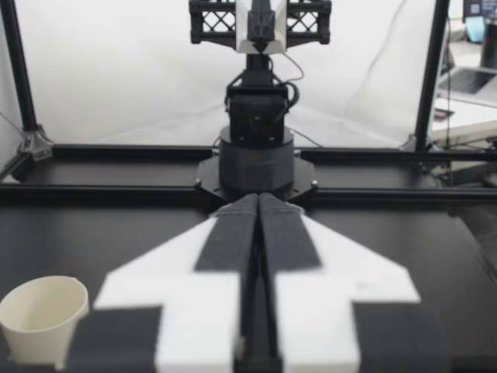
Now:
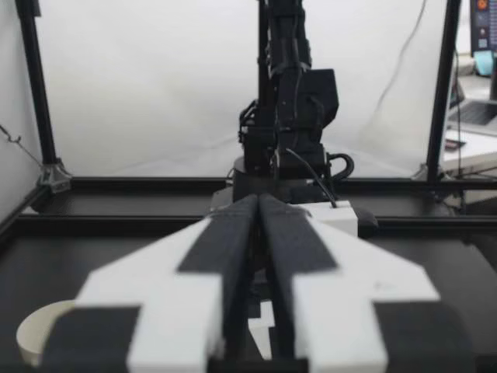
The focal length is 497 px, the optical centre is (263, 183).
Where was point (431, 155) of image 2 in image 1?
[420, 126]
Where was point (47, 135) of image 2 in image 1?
[27, 101]
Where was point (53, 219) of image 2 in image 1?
[35, 188]
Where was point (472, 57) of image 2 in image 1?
[464, 22]
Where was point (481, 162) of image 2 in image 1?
[469, 132]
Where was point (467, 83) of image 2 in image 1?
[457, 49]
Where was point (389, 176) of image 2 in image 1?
[377, 146]
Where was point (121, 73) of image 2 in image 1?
[103, 37]
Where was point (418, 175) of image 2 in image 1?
[406, 145]
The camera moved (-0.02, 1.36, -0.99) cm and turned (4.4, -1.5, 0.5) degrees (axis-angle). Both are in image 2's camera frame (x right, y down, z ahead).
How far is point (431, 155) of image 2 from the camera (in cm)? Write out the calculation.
Same point in image 1: (420, 126)
Lens distortion: small
Without the rotation = (420, 126) rotated by (-4.4, 1.5, -0.5) degrees = (433, 163)
Disparity in y = 163 − 155 = 8 px, too small to triangulate
Depth by eye ≈ 89.3 cm
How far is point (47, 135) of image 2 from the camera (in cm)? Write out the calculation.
Same point in image 1: (27, 101)
Lens distortion: small
Without the rotation = (27, 101) rotated by (-4.4, 1.5, -0.5) degrees = (44, 142)
Disparity in y = 142 − 135 = 7 px, too small to triangulate
Depth by eye ≈ 83.8 cm
